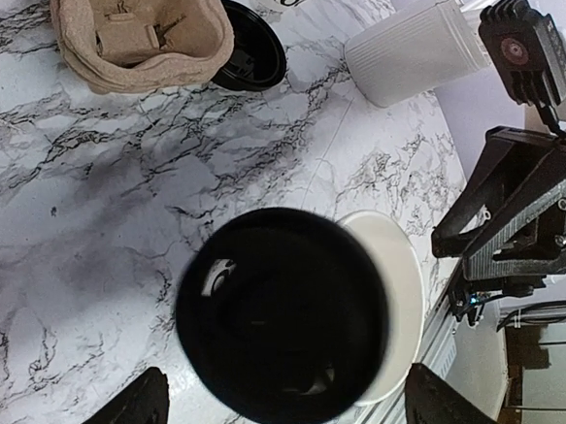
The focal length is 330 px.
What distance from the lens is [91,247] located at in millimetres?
160

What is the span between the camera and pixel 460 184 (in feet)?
1.871

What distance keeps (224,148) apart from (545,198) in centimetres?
20.1

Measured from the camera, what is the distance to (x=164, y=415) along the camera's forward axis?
87mm

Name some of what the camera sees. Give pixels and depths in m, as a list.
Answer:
- loose lid [252,58]: 0.261 m
- white tub [413,44]: 0.307 m

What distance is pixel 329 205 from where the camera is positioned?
0.295 metres

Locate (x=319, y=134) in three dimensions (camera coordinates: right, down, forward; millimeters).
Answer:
(35, -74, 306)

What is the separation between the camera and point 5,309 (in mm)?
121

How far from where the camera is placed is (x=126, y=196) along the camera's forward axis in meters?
0.179

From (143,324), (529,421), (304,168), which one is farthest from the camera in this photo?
(529,421)

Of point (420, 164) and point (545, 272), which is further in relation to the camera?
point (420, 164)

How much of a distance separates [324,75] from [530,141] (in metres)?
0.238

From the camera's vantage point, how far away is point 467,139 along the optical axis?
1.975 feet

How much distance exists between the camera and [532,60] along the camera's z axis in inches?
4.41

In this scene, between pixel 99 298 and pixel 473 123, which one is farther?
pixel 473 123

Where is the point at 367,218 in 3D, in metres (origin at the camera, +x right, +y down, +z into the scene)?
(0.038, 0.003, 0.143)

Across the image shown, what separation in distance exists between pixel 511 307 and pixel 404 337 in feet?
2.455

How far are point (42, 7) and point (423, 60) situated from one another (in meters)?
0.357
